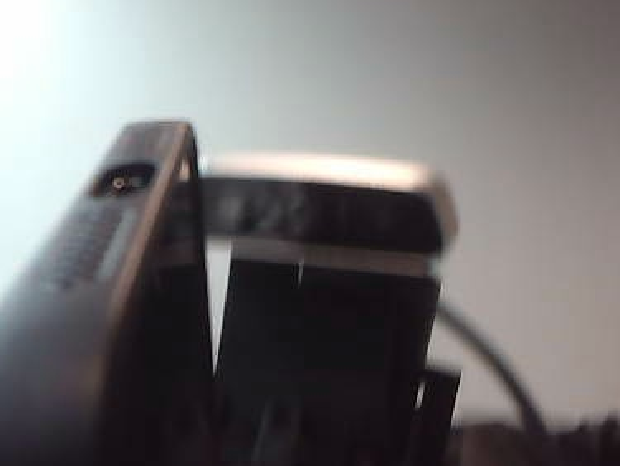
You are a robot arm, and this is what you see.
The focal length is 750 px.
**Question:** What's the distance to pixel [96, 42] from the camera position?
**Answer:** 189.9 cm.

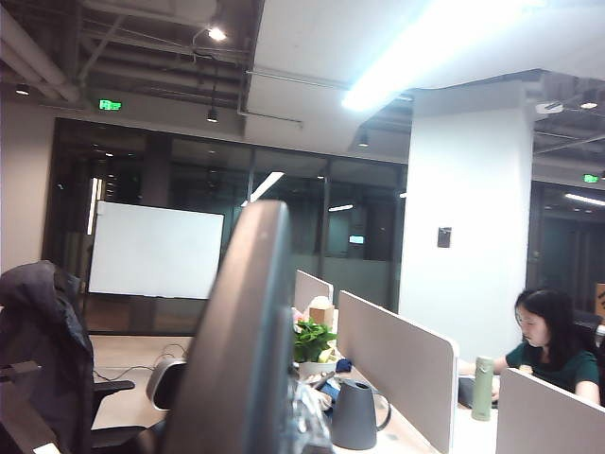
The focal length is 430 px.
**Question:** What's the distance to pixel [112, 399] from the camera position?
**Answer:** 319.5 cm.

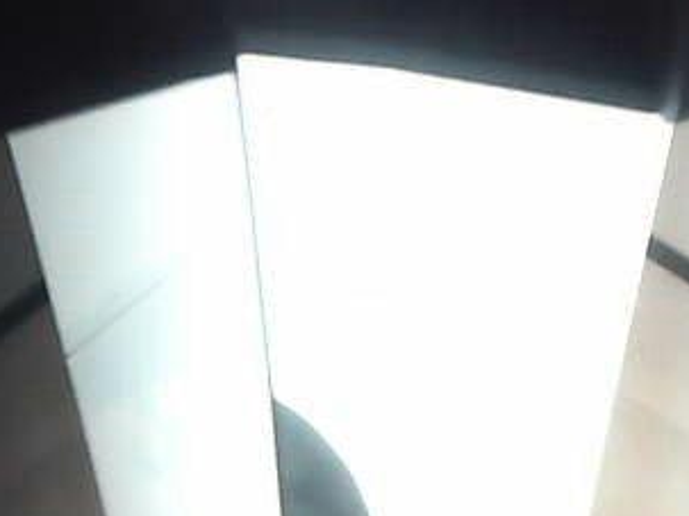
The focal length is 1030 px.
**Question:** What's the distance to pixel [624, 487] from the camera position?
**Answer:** 163.8 cm.

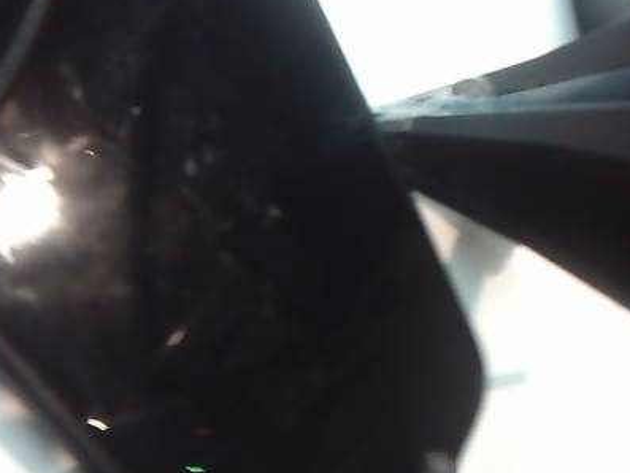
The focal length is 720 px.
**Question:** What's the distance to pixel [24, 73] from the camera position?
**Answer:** 9.3 cm.

